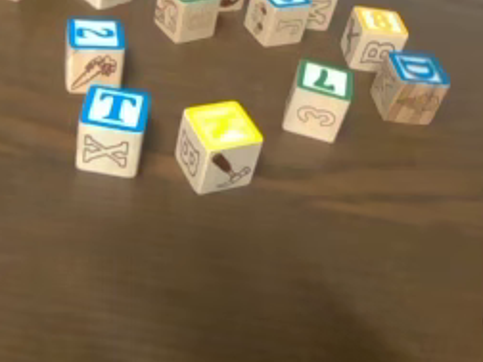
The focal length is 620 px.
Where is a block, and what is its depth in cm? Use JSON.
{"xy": [219, 146], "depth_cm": 28.0}
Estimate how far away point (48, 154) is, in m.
0.30
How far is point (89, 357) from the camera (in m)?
0.23
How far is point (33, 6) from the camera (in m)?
0.40
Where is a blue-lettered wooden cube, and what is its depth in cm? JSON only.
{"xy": [94, 45], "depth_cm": 32.6}
